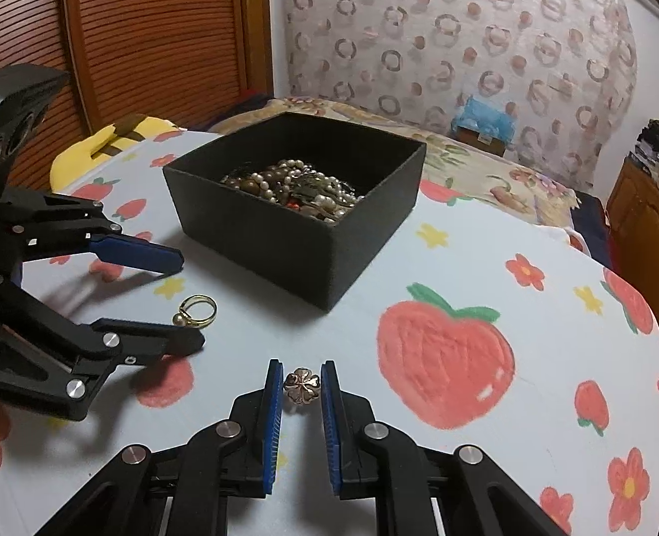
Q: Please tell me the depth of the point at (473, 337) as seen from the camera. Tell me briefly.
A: It's 0.15 m away.
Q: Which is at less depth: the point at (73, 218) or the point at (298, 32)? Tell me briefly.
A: the point at (73, 218)
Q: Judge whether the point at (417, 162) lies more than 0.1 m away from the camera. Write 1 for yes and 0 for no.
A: 1
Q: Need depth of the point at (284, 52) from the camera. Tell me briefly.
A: I'd say 1.85 m.
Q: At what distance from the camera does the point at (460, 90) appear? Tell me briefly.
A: 1.55 m or so.
